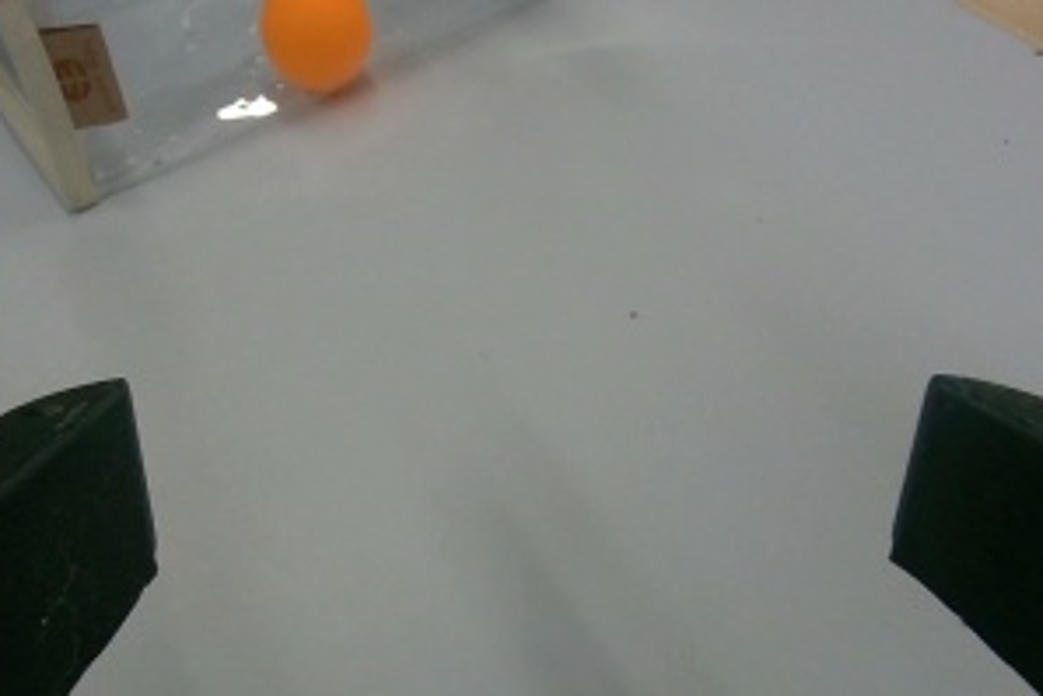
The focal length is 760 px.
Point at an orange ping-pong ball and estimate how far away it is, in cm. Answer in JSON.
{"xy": [323, 40], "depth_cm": 26.5}
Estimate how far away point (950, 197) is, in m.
0.247
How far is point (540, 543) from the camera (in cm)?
19.4
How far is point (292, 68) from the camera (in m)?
0.273
